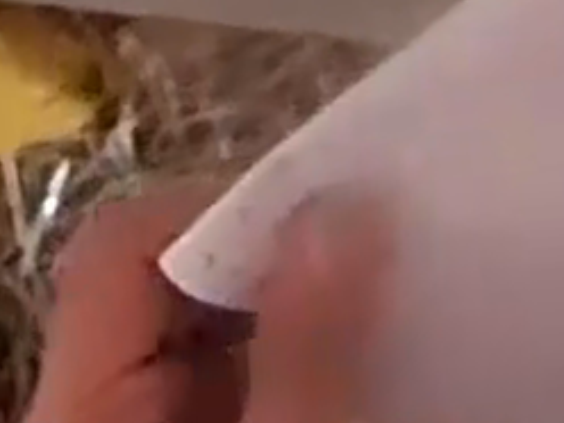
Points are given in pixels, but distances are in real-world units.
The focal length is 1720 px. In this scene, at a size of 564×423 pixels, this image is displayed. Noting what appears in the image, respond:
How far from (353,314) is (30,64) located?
2.113 feet

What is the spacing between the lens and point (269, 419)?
0.35 metres

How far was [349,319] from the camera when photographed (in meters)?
0.35

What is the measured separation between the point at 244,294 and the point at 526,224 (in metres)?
0.06

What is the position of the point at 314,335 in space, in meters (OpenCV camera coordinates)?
(0.007, 0.025, 0.348)

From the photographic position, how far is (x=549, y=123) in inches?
13.49

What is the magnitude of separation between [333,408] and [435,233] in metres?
0.04

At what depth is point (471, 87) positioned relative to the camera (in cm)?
33.8

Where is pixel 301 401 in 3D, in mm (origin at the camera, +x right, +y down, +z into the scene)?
(4, 38, 348)

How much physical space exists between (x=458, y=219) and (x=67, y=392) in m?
0.09

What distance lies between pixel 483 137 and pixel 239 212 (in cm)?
5.1

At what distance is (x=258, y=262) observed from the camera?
1.120 ft

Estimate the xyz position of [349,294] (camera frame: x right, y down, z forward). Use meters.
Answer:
(0.014, 0.017, 0.349)

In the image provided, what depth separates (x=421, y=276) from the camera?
1.163 ft

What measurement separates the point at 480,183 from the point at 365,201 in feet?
0.08

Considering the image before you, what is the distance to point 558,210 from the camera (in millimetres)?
351

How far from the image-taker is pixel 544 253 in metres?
0.35

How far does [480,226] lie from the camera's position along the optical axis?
35.2 centimetres
